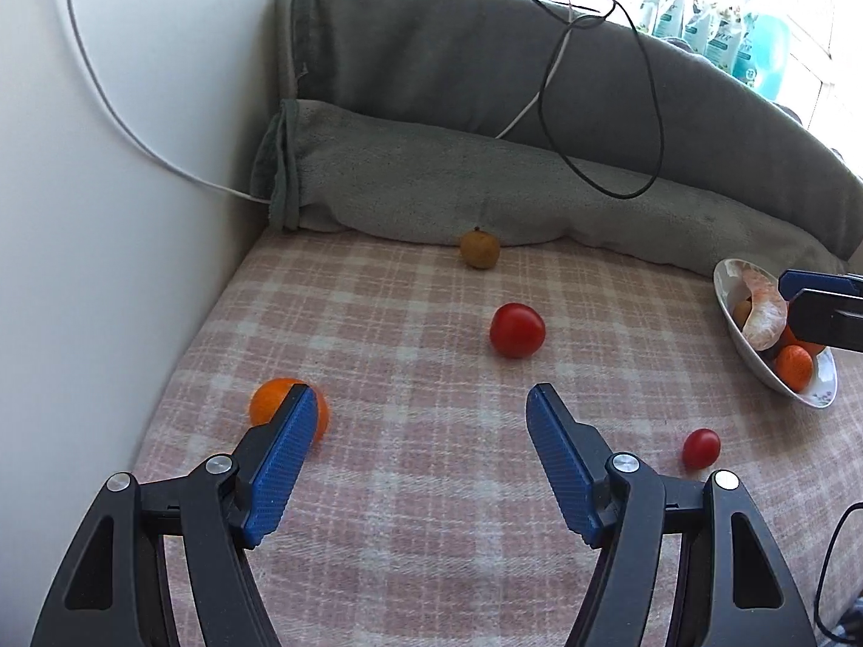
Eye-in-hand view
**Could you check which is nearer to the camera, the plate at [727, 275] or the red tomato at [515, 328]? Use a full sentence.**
Comparing the plate at [727, 275] with the red tomato at [515, 328], the nearer to the camera is the red tomato.

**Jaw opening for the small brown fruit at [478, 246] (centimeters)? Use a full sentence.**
A grasp on the small brown fruit at [478, 246] requires a jaw opening of about 3.0 centimeters.

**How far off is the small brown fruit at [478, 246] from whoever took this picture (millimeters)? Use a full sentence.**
In camera coordinates, the small brown fruit at [478, 246] has a depth of 261 millimeters.

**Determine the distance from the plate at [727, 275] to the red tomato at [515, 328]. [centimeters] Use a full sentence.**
The estimated distance from the red tomato at [515, 328] to the plate at [727, 275] is 24.6 centimeters.

